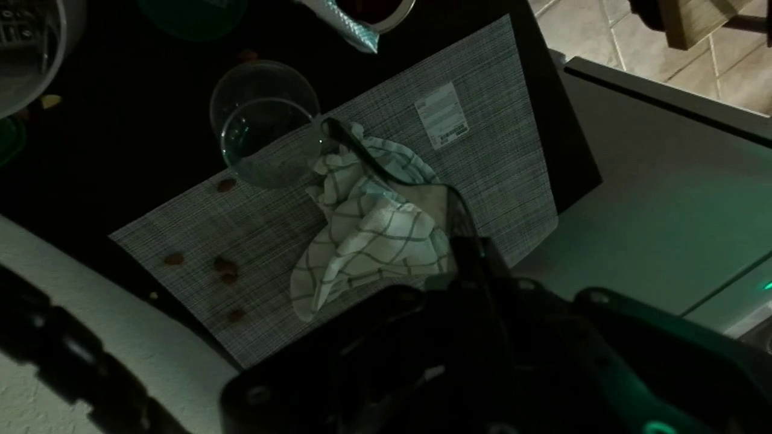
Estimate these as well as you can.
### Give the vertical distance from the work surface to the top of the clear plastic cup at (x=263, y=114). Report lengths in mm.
33mm

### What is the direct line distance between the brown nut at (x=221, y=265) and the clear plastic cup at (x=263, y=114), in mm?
168mm

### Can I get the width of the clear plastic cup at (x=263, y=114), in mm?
90mm

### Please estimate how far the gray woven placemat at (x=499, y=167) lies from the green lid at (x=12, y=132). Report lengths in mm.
459mm

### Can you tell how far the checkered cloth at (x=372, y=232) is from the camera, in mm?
418mm

